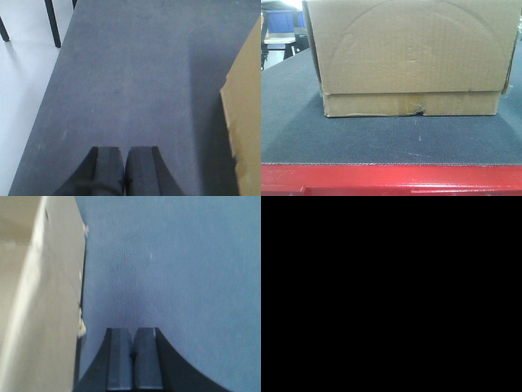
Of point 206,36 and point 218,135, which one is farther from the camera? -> Point 206,36.
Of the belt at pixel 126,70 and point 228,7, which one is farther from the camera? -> Point 228,7.
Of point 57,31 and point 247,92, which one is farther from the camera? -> Point 57,31.
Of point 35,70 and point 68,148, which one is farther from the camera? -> Point 35,70.
